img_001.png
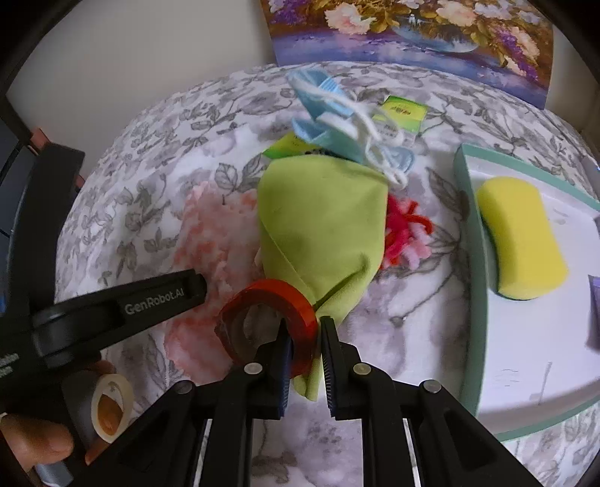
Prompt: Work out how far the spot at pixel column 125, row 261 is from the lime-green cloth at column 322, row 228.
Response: 9.4 in.

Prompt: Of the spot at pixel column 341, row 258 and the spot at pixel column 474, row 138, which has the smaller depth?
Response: The spot at pixel column 341, row 258.

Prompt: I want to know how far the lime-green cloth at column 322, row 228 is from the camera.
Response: 4.8 in.

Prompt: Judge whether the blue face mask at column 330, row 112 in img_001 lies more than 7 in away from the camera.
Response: No.

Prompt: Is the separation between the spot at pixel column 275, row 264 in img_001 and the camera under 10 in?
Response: Yes.

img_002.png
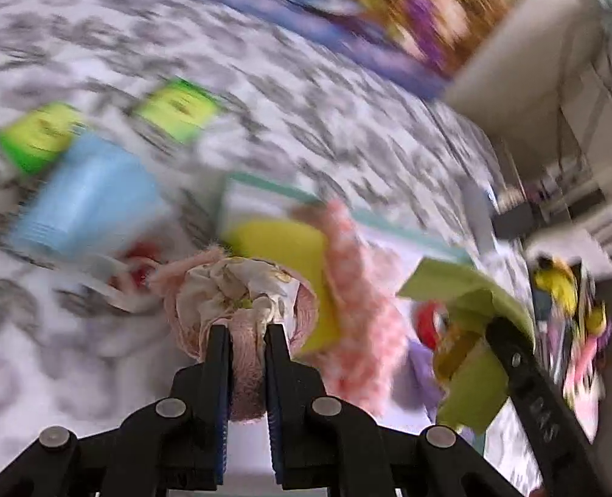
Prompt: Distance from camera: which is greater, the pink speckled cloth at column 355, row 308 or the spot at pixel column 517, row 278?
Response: The spot at pixel column 517, row 278.

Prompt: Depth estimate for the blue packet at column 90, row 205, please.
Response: 6.8 in.

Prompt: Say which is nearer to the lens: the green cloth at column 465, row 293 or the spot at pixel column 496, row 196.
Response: The green cloth at column 465, row 293.

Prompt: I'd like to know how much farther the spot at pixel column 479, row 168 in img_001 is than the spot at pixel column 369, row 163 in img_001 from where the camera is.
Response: 1.7 in.

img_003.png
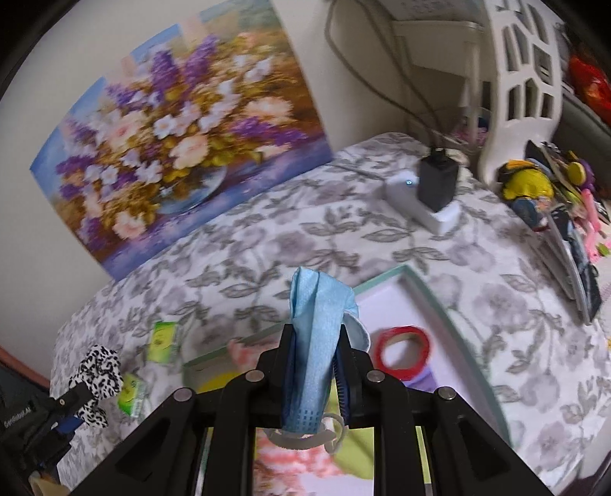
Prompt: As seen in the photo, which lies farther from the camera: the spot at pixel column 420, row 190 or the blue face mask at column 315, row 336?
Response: The spot at pixel column 420, row 190.

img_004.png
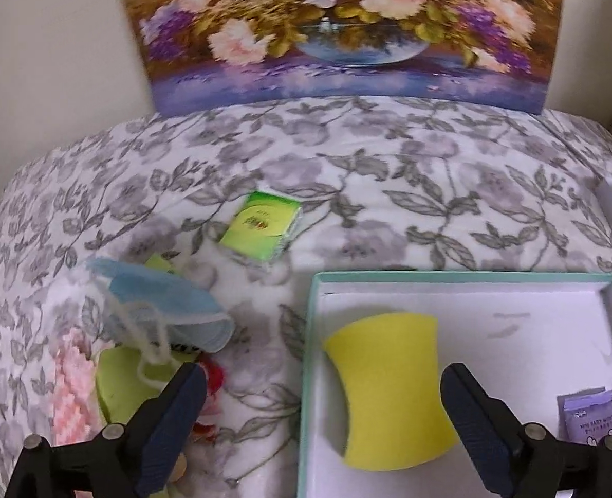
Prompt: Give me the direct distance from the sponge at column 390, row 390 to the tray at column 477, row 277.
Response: 4.3 in.

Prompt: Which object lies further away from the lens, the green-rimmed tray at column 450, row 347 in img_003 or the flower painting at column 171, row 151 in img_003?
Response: The flower painting.

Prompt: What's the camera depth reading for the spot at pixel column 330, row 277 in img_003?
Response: 5.0 in.

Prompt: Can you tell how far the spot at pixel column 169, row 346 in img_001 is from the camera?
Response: 5.7 in.

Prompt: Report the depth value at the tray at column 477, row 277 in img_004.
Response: 8.3 in.

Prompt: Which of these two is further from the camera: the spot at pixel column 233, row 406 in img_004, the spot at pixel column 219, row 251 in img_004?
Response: The spot at pixel column 219, row 251 in img_004.

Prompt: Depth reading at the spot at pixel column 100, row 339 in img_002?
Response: 8.2 in.

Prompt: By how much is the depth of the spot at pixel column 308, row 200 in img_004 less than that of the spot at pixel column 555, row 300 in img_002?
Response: 8.3 in.

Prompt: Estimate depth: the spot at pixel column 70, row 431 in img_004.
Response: 7.0 in.

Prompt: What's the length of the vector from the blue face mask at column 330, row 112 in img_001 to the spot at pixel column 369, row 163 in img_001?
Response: 1.4 in.

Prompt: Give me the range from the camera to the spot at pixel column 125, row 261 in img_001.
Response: 8.4 in.

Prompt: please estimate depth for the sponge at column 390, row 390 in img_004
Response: 6.7 in.

